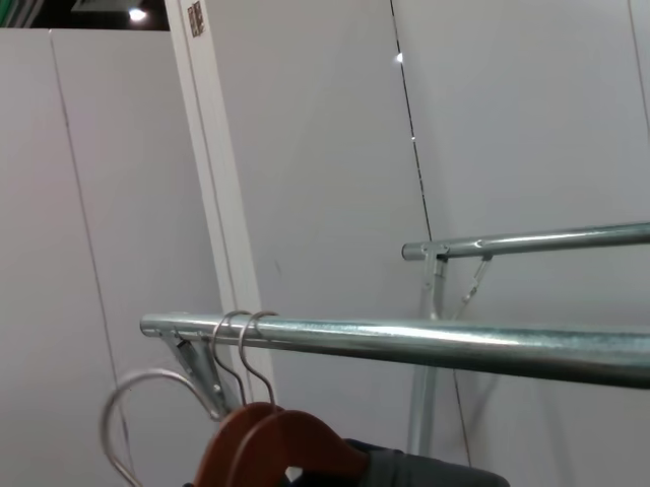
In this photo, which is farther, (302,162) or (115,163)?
(115,163)

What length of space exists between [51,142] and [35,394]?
1.676 ft

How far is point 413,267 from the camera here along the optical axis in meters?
1.093

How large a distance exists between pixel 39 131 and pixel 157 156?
0.803ft

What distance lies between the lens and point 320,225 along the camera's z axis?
990 millimetres

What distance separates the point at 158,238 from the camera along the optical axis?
55.18 inches

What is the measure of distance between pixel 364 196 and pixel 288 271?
194 millimetres

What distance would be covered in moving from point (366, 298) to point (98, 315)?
61.5cm

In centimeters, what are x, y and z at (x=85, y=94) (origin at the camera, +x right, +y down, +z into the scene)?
(-47.4, -30.5, 135.3)

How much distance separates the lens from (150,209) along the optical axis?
4.593 ft

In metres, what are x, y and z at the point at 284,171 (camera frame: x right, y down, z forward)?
(-0.036, -0.100, 0.960)

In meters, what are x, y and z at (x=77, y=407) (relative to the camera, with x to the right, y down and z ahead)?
(-0.469, 0.346, 1.295)

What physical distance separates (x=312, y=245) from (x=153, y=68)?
69.2 cm

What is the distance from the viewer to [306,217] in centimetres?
97.8

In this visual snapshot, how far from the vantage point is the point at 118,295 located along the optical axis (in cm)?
135.1

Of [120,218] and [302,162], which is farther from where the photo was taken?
[120,218]

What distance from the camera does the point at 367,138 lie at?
3.459 ft

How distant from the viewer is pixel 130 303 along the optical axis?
1363mm

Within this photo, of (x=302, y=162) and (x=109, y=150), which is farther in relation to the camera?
(x=109, y=150)

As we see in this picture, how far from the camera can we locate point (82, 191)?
4.373 ft

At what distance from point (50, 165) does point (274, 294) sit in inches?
25.64
